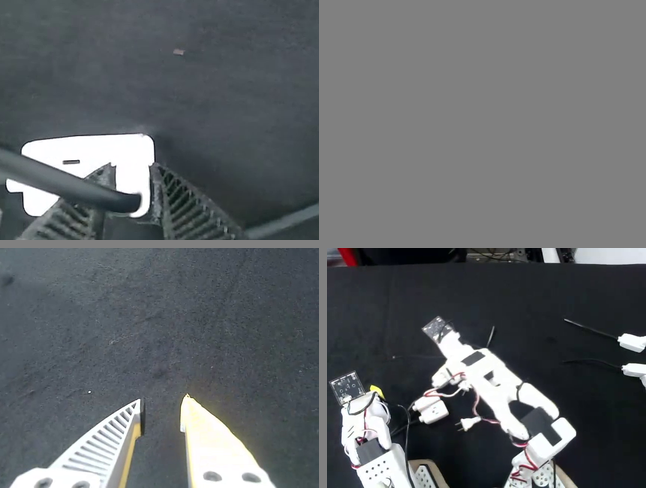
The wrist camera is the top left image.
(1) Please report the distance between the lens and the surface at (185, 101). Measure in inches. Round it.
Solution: Roughly 6 inches
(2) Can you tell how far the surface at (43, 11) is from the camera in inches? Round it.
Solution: Roughly 5 inches
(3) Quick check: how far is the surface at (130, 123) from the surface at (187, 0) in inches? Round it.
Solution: Roughly 2 inches
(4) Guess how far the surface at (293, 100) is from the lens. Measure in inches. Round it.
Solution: Roughly 6 inches
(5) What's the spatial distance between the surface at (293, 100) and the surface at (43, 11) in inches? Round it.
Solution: Roughly 4 inches
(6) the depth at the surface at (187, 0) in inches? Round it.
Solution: Roughly 6 inches
